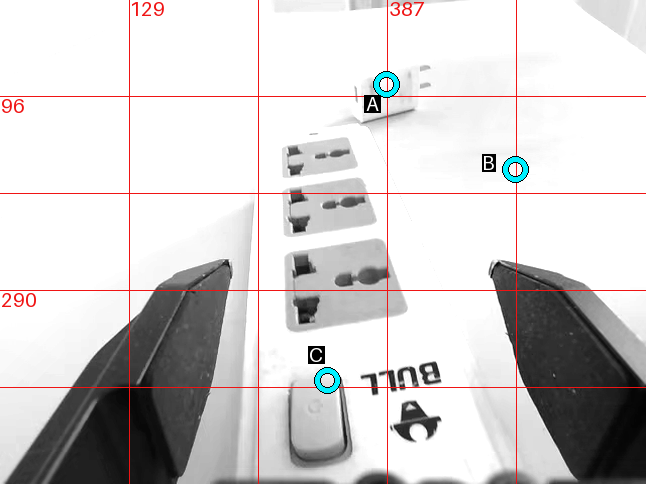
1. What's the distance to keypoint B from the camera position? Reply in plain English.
The distance from the camera to keypoint B comes out to 20.4 cm.
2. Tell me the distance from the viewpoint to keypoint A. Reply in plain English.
Keypoint A appears at a camera distance of 25.8 cm.
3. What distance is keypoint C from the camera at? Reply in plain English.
The range from the camera to keypoint C is 9.0 cm.
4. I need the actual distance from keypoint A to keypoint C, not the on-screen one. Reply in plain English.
The distance from keypoint A to keypoint C is 21.8 cm.
